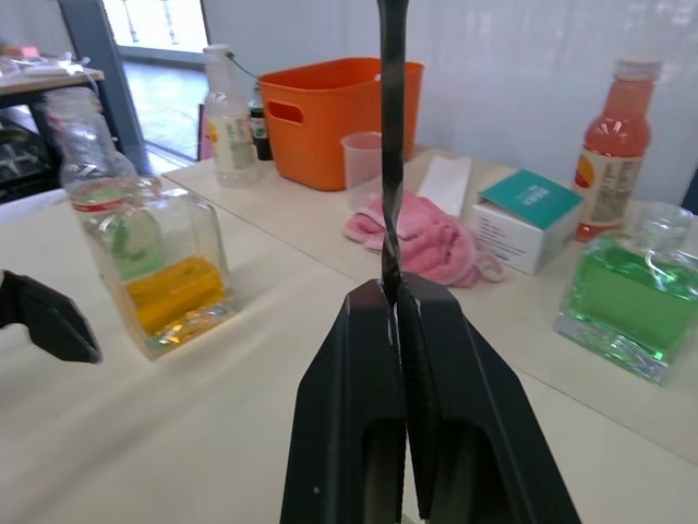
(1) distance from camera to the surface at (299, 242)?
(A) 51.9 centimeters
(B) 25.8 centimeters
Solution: A
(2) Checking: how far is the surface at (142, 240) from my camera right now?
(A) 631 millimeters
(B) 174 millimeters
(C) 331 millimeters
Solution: C
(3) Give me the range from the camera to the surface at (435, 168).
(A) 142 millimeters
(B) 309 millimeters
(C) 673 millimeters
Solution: C
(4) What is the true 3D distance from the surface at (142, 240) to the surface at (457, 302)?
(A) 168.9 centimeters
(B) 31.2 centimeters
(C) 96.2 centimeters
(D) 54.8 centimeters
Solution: B
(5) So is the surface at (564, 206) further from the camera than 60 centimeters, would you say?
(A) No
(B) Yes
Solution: A
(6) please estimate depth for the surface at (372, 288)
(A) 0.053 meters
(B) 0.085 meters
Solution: B
